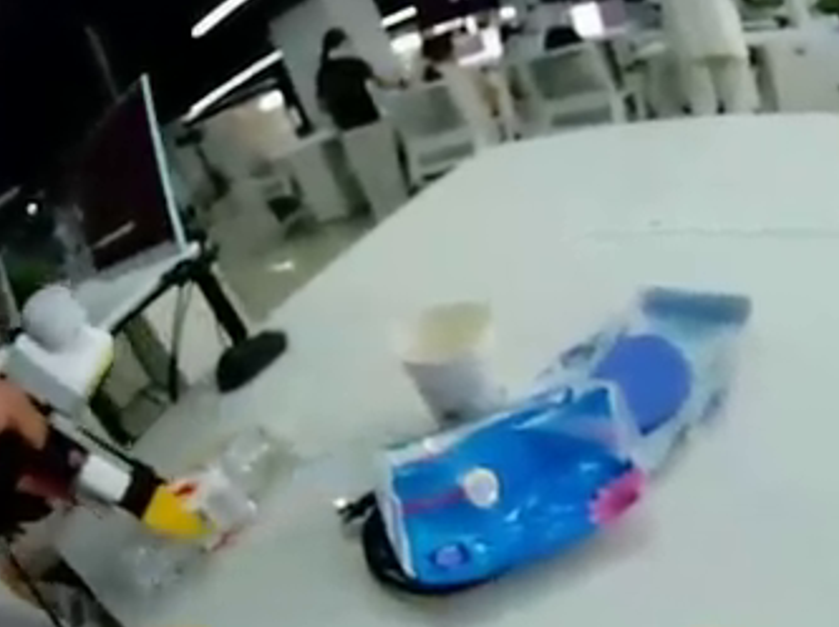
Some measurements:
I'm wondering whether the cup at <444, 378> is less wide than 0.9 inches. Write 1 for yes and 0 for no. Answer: 0
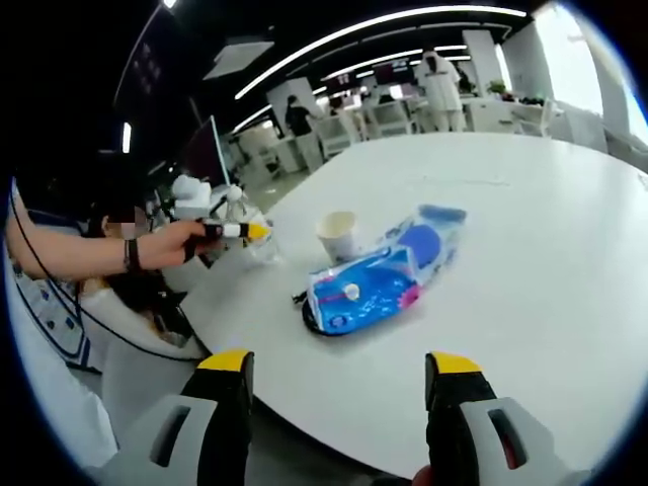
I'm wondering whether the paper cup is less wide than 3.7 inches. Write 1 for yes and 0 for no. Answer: 1
